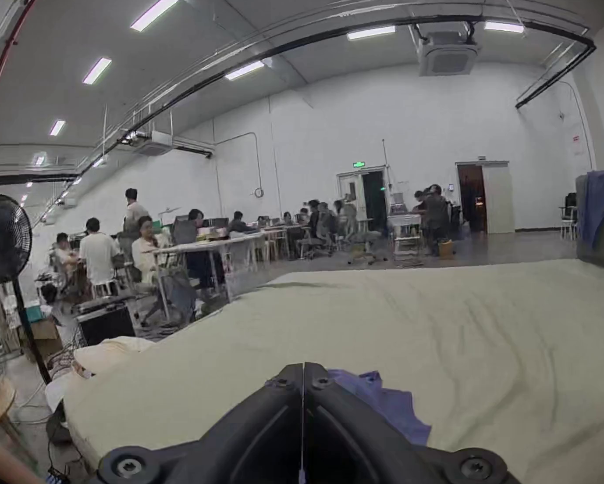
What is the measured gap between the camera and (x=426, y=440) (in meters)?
0.265

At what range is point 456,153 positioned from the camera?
19.275ft

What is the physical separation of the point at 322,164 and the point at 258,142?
8.039 ft

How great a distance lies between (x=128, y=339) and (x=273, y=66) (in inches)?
250.77

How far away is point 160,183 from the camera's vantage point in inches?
360.63

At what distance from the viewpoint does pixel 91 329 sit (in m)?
1.163

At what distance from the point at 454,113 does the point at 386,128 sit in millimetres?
2089

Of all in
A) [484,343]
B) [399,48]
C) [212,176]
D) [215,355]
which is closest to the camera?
[484,343]

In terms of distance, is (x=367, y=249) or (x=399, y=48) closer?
(x=367, y=249)

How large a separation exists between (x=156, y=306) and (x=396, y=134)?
703.3 cm

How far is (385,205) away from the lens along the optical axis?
271.10 inches

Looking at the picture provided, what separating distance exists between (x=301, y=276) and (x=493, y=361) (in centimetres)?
114.3

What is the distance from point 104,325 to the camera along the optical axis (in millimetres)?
1254

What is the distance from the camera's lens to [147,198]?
363.58 inches

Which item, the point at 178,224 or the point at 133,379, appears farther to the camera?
the point at 178,224

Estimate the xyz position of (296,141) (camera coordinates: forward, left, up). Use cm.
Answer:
(756.2, 15.6, 321.5)

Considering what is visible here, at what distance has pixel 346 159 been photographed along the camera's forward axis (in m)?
7.095

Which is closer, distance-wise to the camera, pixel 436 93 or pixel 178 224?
pixel 178 224

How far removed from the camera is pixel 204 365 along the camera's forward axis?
0.575 meters

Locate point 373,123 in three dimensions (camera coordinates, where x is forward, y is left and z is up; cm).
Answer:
(663.1, -208.6, 346.7)

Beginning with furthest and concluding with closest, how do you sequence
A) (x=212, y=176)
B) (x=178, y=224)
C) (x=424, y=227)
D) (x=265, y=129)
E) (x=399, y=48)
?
(x=212, y=176) → (x=265, y=129) → (x=399, y=48) → (x=424, y=227) → (x=178, y=224)

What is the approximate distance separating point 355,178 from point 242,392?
7.204 meters

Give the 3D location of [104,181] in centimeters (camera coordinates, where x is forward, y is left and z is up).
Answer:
(913.6, 919.4, 299.3)
